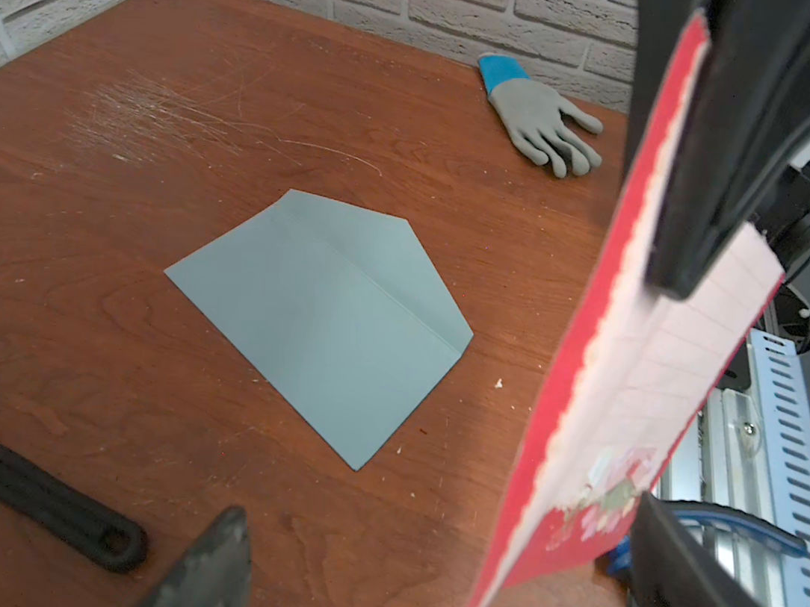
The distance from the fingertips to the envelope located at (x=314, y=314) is 32.3 cm.
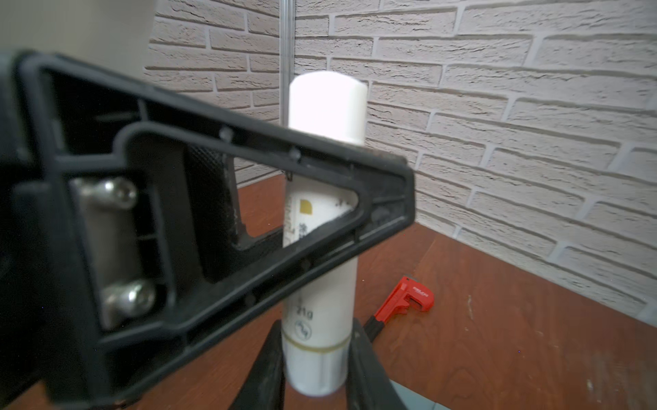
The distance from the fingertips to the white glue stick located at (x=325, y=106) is 8.1 cm.
